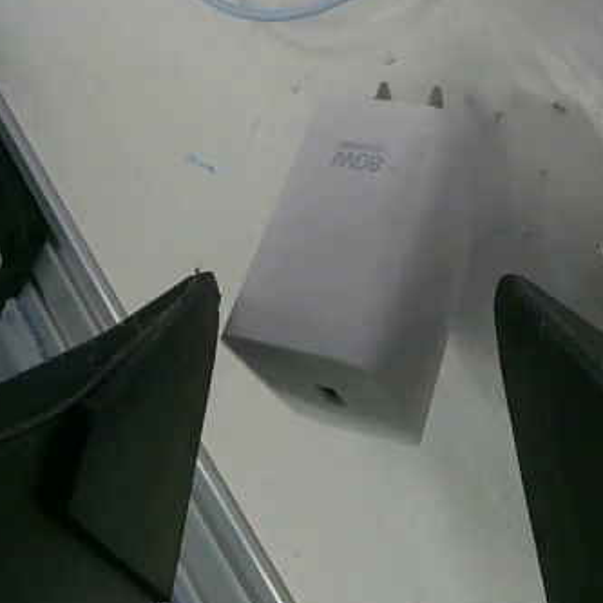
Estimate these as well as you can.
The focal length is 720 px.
what depth is the white plug near (x=357, y=259) at
Measure in centimeters. Reply in plain English. Seen from the camera, the white plug near (x=357, y=259) lies at a depth of 13.6 cm.
